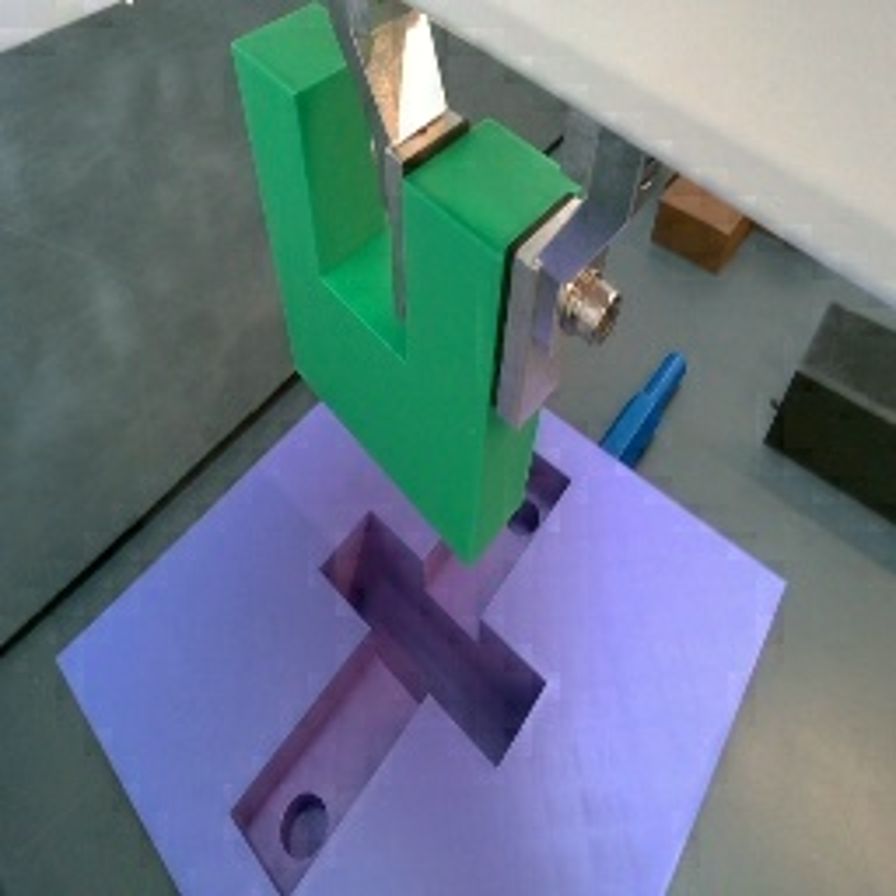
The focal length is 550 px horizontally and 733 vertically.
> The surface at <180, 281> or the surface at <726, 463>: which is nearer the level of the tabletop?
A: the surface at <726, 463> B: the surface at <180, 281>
A
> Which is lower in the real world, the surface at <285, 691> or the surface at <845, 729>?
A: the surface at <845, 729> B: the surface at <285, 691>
A
